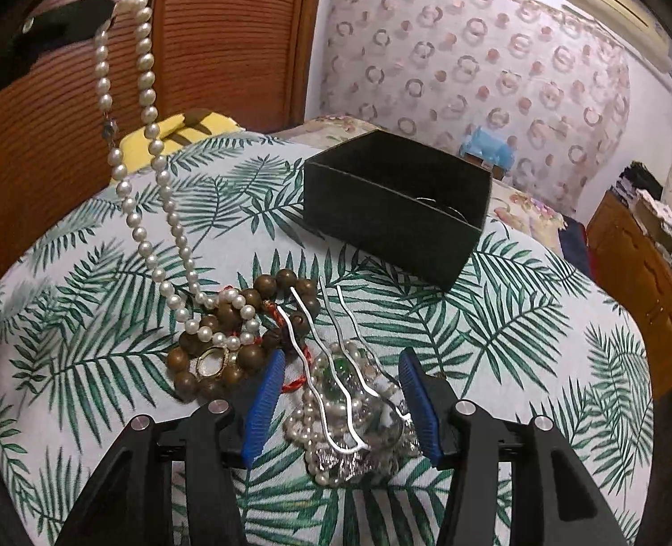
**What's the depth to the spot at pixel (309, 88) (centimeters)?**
191.3 centimeters

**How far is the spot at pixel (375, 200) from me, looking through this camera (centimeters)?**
17.2 centimeters

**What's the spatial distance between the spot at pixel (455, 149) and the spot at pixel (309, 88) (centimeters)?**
127.1 centimeters

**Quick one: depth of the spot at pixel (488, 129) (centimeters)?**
154.3 centimeters

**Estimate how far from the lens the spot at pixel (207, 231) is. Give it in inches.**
8.2 inches

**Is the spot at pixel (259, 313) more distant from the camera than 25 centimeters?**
No

